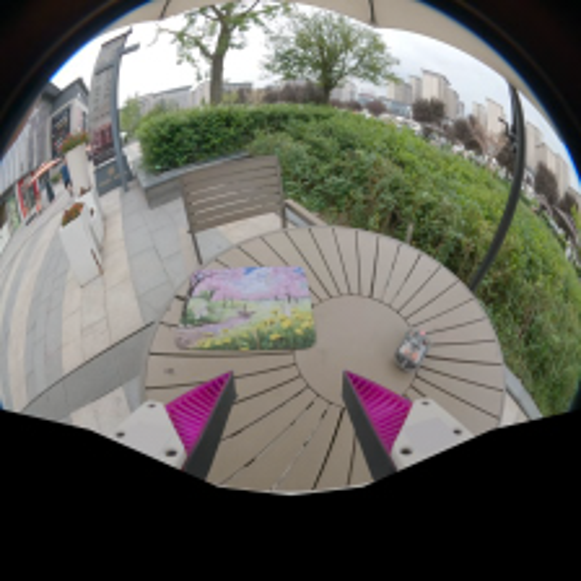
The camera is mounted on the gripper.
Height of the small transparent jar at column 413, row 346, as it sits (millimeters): 29
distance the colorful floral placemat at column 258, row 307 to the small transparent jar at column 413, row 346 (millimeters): 320
